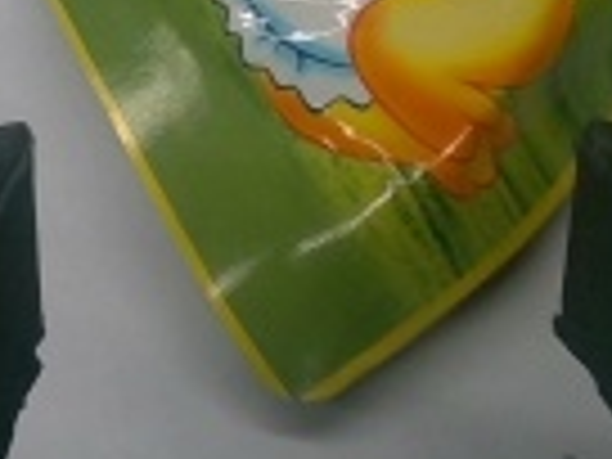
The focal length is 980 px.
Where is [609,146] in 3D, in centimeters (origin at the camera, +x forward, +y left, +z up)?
(9.3, -2.8, 0.8)

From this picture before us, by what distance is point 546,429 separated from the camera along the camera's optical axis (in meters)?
0.129

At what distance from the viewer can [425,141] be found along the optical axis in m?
0.124

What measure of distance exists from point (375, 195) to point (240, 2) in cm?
3.7

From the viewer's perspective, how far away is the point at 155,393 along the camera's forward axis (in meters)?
0.141

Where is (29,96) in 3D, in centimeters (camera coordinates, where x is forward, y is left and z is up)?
(17.7, 5.2, 2.5)

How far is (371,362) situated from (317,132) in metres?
0.030

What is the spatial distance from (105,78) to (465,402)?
70 mm

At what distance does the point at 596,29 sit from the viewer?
0.428ft

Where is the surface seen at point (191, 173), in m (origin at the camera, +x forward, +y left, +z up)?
(0.134, 0.016, 0.008)

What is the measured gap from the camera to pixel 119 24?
0.491ft

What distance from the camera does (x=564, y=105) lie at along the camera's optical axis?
13.2 centimetres

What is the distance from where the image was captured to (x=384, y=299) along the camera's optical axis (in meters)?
0.126

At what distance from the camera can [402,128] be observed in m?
0.125

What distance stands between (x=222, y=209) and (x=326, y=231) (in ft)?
0.049

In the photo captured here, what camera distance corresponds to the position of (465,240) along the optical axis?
0.128 m
